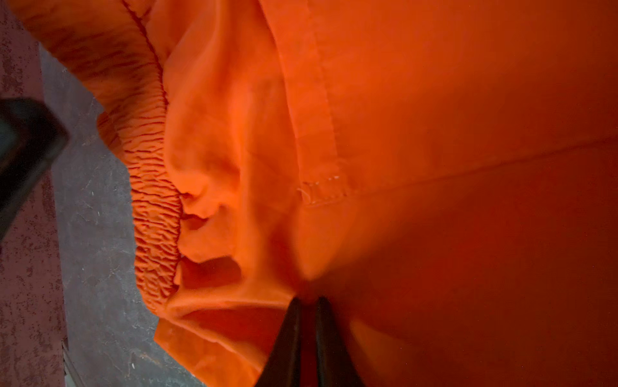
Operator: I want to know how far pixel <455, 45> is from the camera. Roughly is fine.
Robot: 6 cm
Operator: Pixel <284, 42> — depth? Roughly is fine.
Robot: 8 cm
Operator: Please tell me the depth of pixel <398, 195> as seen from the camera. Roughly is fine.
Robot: 8 cm
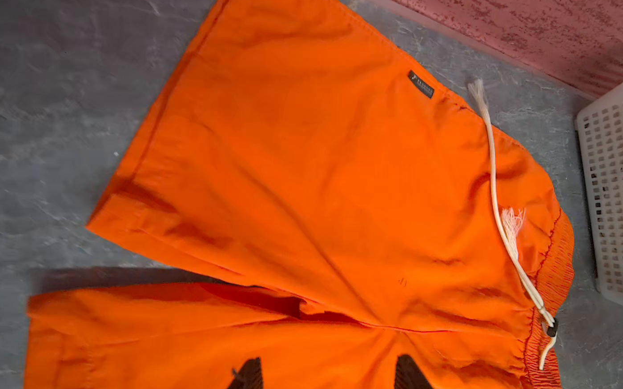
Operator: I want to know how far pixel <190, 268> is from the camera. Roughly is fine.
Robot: 24 cm
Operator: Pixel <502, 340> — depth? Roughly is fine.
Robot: 34 cm
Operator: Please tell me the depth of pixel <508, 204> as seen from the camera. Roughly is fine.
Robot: 36 cm
